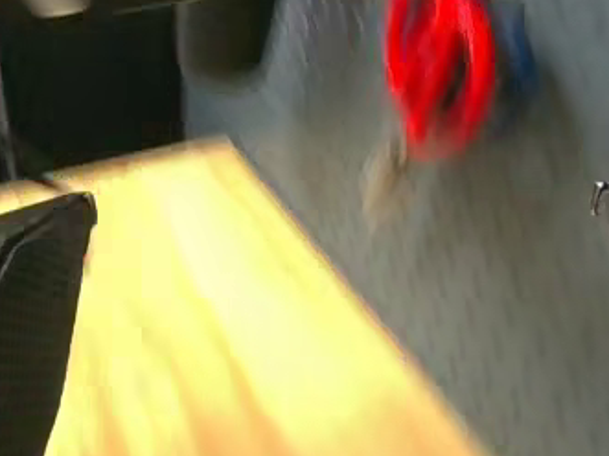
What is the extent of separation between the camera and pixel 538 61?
300 millimetres

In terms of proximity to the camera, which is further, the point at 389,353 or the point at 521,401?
the point at 389,353

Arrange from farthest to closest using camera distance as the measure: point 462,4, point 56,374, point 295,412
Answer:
point 295,412 → point 462,4 → point 56,374

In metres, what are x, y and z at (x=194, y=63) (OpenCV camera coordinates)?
(-0.068, -0.102, 0.441)

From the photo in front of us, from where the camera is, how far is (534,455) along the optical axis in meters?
0.386

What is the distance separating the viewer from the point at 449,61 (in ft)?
0.996

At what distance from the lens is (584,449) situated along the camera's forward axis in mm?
348

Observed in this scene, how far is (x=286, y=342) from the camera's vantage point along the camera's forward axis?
0.492 metres

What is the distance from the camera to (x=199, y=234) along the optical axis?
584 mm

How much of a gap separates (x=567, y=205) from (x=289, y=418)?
219mm

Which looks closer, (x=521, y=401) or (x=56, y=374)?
(x=56, y=374)

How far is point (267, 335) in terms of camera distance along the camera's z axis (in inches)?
19.53

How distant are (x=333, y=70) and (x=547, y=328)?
213mm

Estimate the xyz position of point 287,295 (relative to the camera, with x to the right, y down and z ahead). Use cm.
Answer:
(-1.2, 4.7, 52.7)

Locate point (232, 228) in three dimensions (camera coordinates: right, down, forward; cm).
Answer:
(-5.8, 0.0, 58.9)

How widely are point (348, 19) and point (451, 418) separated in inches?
9.68

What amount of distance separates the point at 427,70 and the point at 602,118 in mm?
75

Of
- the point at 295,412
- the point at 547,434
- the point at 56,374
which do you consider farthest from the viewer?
the point at 295,412

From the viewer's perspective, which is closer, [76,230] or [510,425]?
[76,230]

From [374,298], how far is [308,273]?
63 mm

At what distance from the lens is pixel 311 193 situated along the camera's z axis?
551mm

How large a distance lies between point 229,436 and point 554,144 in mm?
254

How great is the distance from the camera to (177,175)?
651 mm
